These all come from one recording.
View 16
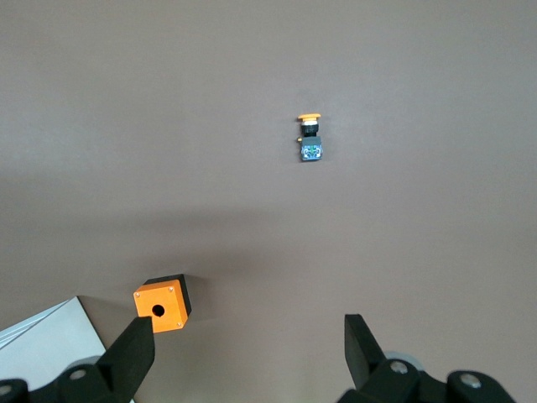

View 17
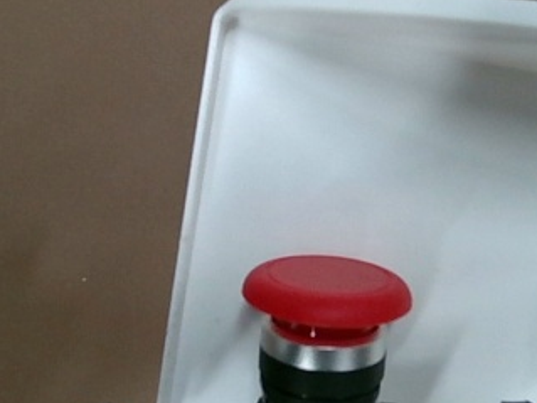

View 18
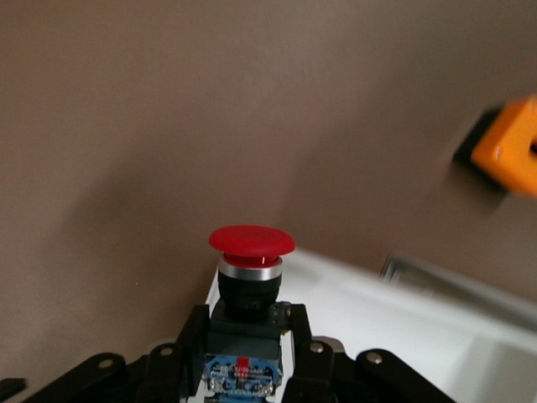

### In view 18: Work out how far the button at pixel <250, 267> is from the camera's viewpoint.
135 millimetres

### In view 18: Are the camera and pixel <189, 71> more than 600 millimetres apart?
no

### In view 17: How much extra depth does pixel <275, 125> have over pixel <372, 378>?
34 millimetres

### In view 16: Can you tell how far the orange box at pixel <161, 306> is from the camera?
566 millimetres

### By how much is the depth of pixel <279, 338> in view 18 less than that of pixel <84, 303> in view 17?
193 millimetres

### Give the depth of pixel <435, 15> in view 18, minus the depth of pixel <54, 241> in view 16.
-233 millimetres

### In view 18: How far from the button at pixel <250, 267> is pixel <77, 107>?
312 millimetres

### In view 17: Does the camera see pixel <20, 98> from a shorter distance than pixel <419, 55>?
no

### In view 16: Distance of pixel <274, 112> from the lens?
563 millimetres

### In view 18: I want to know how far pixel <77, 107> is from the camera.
341 millimetres

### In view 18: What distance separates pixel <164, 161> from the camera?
357 millimetres

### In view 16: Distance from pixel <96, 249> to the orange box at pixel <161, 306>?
169 millimetres

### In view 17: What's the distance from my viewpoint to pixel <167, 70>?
313 millimetres

